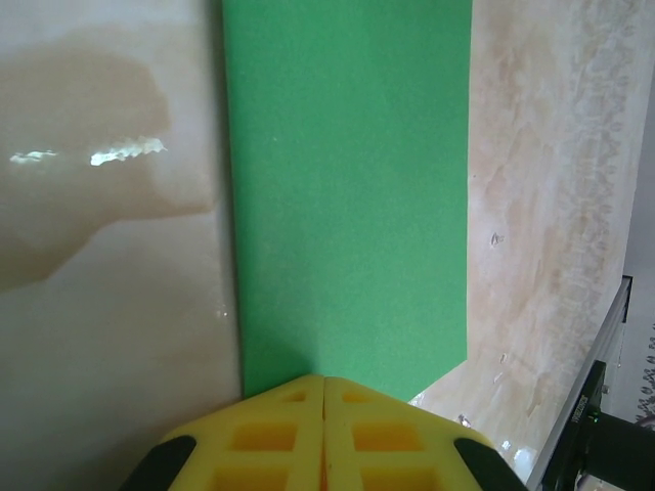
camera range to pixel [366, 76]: 0.094 metres.
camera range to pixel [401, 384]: 0.126 metres.
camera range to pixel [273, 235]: 0.080 metres.
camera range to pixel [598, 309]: 0.417 metres.
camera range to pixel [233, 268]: 0.075 metres.
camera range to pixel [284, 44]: 0.075 metres.
